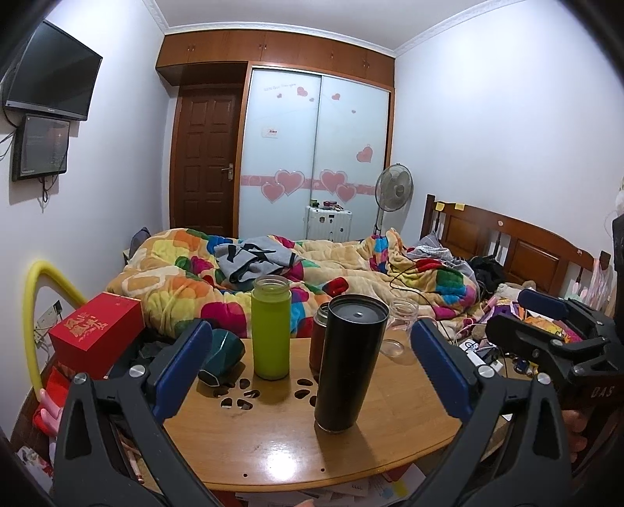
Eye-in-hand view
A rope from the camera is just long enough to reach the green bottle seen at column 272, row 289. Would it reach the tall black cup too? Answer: Yes.
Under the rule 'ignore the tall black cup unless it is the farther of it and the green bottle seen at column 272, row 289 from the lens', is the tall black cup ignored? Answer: Yes.
